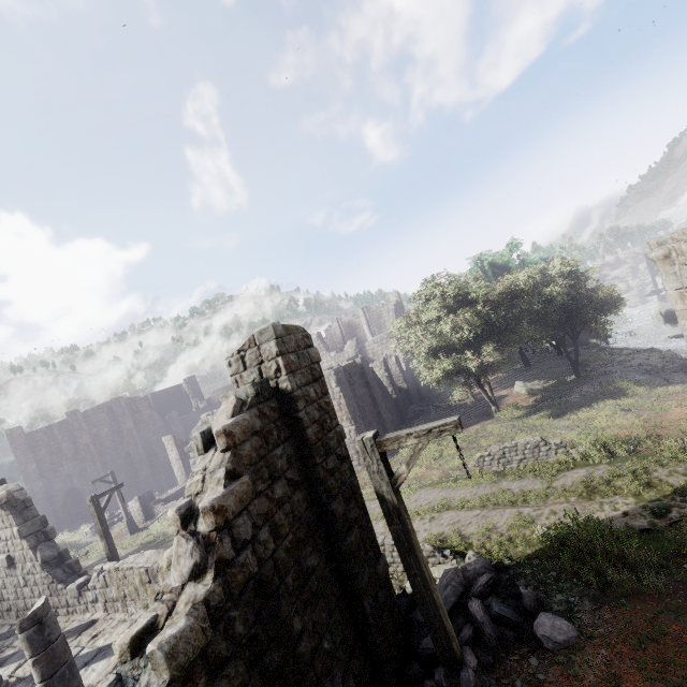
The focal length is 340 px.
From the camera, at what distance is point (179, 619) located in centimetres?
362

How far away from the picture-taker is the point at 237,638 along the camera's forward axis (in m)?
4.10

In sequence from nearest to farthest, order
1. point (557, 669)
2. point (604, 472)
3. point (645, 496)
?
point (557, 669), point (645, 496), point (604, 472)

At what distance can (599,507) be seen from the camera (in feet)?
29.2

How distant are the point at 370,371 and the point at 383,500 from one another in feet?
65.4

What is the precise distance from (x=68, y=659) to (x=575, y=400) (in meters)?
21.3

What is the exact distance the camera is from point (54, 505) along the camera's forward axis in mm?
36219

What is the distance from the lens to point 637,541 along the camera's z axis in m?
6.93

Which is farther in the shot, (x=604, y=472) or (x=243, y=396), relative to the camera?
(x=604, y=472)

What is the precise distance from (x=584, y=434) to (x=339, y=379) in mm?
11686

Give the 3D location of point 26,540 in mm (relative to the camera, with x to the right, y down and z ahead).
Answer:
(-10353, 6429, 11211)

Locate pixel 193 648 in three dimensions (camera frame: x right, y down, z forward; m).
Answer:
(-1.55, 3.17, 3.57)

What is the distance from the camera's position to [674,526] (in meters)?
7.33

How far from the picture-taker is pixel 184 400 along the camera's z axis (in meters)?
54.6

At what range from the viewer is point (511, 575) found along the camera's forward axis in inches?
314

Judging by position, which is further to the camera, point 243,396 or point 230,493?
point 243,396

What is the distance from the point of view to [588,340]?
1617 inches

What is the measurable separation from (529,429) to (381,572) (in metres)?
12.1

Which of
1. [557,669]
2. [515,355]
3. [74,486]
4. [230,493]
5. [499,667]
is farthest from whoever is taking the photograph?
[515,355]

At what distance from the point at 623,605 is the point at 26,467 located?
1907 inches

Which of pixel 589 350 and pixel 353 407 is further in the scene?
pixel 589 350

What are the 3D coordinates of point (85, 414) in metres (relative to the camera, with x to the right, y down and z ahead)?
(-29.71, 8.22, 39.53)

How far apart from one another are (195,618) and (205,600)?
23 centimetres
